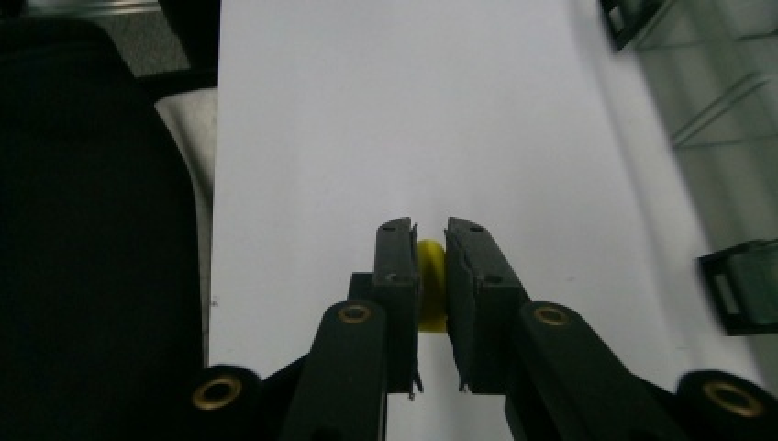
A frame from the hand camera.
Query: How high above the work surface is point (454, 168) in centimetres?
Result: 0
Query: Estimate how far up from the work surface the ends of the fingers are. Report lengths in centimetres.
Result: 4
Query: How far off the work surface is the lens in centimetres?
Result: 15
